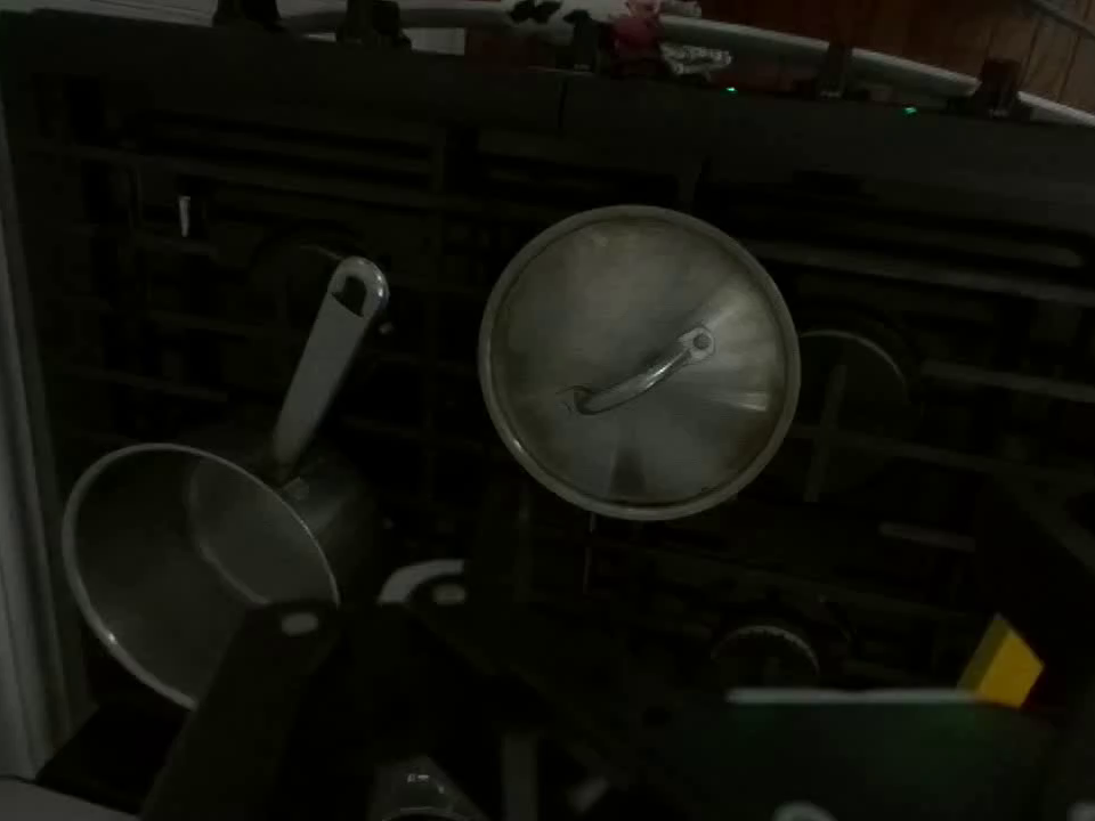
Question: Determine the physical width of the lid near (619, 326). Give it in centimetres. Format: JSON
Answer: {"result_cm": 19.2}

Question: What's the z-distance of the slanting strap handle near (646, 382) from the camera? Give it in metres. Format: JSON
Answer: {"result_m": 0.469}

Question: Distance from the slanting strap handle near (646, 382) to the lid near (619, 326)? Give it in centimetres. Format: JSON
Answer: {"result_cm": 4.7}

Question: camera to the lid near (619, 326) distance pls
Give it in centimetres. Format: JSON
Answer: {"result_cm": 49.7}

